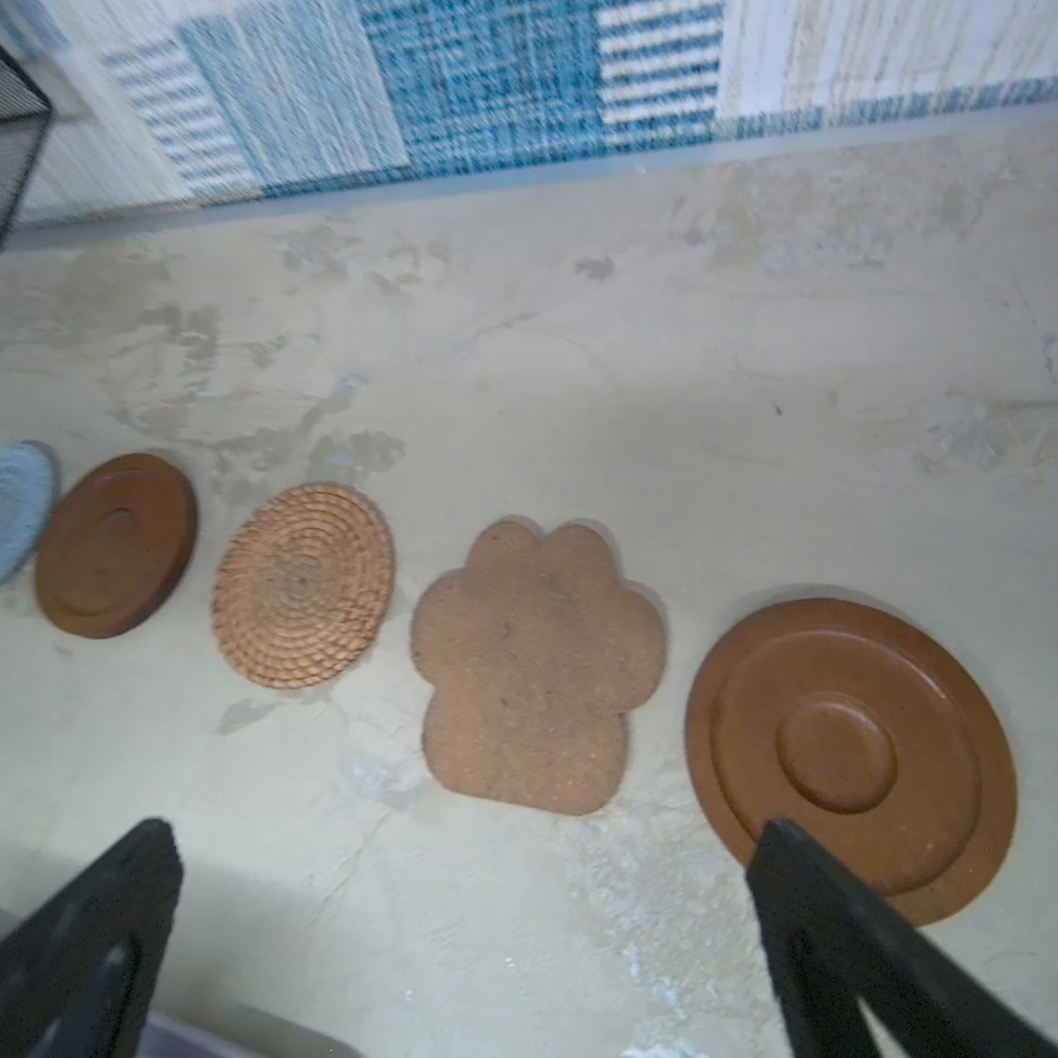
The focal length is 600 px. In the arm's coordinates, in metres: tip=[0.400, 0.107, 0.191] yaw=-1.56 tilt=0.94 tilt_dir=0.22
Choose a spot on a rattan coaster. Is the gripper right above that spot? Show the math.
Rattan coaster: at (301, 597)
Going straight down, the gripper lands at: (576, 837)
Offset right in the picture ≈ -0.136 m
Offset up in the picture ≈ 0.108 m
Picture right, in the arm's axes = (cos(yaw), sin(yaw)) = (cos(-1.56), sin(-1.56)) = (0.011, -1.000)
Picture up, in the arm's axes = (-sin(yaw), cos(yaw)) = (1.000, 0.011)
Move = offset right · picture right + offset up · picture up = -0.136 · (0.011, -1.000) + 0.108 · (1.000, 0.011) = (0.107, 0.137) m
Target = tip + move = (0.400, 0.107) + (0.107, 0.137) = (0.507, 0.244) m
Distance to move = √(0.107² + 0.137²) = 0.174 m
Lined up (within 0.02 m)? 0.174 ≥ 0.02, so no
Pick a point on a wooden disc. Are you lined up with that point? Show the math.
Wooden disc: at (842, 725)
Going straight down, the gripper lands at: (576, 837)
Offset right in the picture ≈ 0.105 m
Offset up in the picture ≈ 0.037 m
Picture right, in the arm's axes = (cos(yaw), sin(yaw)) = (cos(-1.56), sin(-1.56)) = (0.011, -1.000)
Picture up, in the arm's axes = (-sin(yaw), cos(yaw)) = (1.000, 0.011)
Move = offset right · picture right + offset up · picture up = 0.105 · (0.011, -1.000) + 0.037 · (1.000, 0.011) = (0.038, -0.105) m
Target = tip + move = (0.400, 0.107) + (0.038, -0.105) = (0.438, 0.002) m
Distance to move = √(0.038² + (-0.105)²) = 0.112 m
Lined up (within 0.02 m)? 0.112 ≥ 0.02, so no
